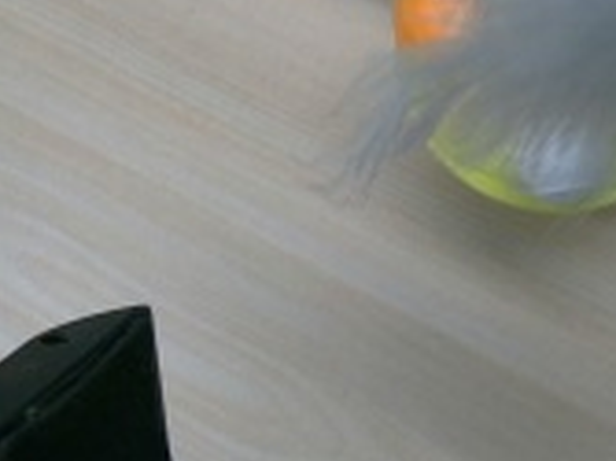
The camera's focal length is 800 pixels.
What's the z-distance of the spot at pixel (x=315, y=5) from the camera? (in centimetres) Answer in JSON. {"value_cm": 26.8}
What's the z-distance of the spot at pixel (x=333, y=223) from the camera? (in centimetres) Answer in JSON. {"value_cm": 26.0}
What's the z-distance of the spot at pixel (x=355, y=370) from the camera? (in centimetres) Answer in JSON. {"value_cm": 25.3}
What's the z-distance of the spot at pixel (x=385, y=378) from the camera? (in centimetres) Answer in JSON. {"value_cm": 25.0}
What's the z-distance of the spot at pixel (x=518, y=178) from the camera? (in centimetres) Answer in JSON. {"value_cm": 21.9}
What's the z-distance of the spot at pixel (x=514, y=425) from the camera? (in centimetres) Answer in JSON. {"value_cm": 23.8}
